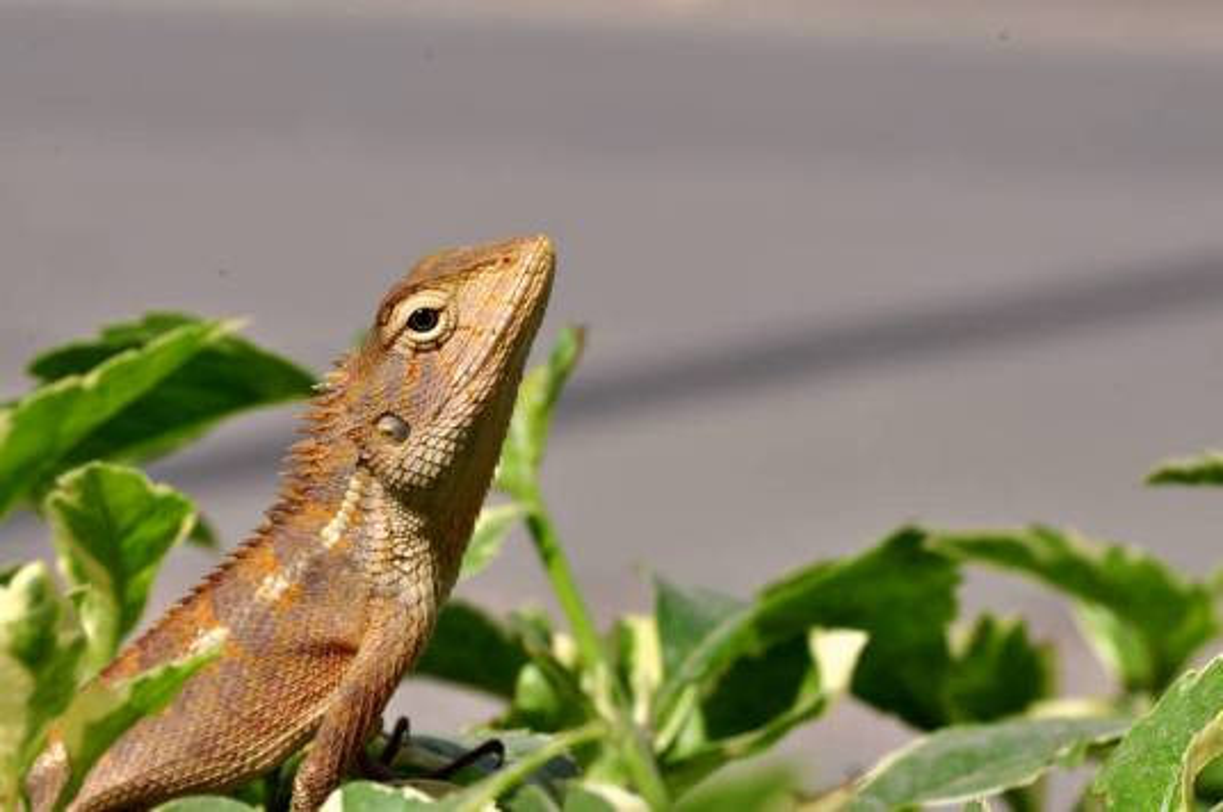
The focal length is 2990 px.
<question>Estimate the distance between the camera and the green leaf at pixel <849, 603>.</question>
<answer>The range from the camera to the green leaf at pixel <849, 603> is 0.344 m.</answer>
